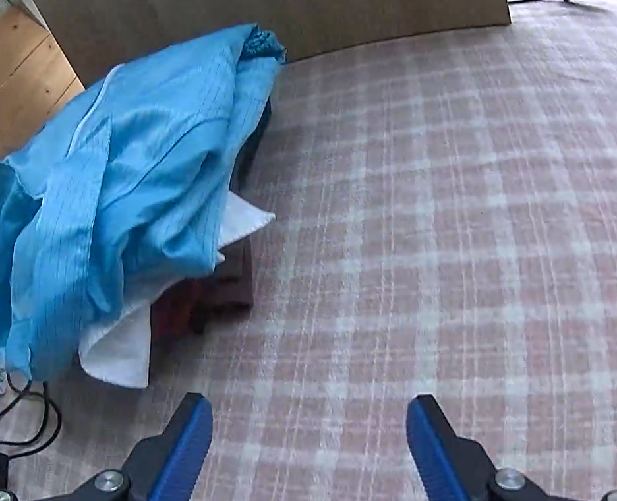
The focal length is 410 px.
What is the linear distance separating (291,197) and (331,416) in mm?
164

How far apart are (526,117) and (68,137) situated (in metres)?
0.343

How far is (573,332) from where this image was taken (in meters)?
0.167

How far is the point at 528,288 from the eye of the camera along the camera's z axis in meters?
0.189

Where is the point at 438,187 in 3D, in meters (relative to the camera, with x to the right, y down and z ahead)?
(0.083, -0.041, 0.250)

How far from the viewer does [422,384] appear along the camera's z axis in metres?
0.183

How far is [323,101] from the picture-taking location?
361 millimetres

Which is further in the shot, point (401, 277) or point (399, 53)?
point (399, 53)

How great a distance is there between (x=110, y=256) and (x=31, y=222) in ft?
0.311

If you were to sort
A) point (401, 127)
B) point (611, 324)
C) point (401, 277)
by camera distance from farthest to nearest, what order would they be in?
point (401, 127), point (401, 277), point (611, 324)

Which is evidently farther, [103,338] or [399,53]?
[399,53]

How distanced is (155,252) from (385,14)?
34.8 cm

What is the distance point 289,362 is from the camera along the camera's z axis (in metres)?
0.217

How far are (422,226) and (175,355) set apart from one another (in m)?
0.180

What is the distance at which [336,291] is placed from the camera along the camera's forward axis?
23.3 cm

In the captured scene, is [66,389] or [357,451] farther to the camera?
[66,389]

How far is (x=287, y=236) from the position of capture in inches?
10.88

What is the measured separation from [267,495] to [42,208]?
0.637ft

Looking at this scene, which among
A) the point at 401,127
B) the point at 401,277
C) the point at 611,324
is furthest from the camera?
the point at 401,127

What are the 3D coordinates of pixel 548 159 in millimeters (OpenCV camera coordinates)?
(155, -64, 228)

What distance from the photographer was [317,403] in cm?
19.8

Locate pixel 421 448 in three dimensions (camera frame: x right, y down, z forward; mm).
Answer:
(30, 51, 94)

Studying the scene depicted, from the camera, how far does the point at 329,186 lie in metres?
0.289
